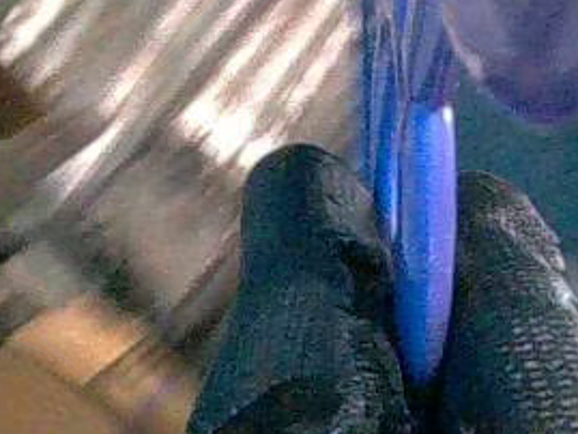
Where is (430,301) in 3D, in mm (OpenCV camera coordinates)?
(11, 6, 66)

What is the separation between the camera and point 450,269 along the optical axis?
0.223 ft

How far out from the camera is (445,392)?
0.209ft

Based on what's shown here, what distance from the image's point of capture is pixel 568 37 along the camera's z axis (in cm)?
6.8

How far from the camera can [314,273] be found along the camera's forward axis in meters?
0.07

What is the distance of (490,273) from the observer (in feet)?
0.23

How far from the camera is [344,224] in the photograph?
0.07m

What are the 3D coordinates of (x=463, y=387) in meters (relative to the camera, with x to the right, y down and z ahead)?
(0.012, 0.012, 0.062)

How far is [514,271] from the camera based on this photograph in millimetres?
69

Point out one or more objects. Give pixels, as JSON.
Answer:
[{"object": "blue plastic hanger", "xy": [417, 155]}]

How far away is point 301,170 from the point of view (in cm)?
8.4

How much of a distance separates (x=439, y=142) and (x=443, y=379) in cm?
1.8
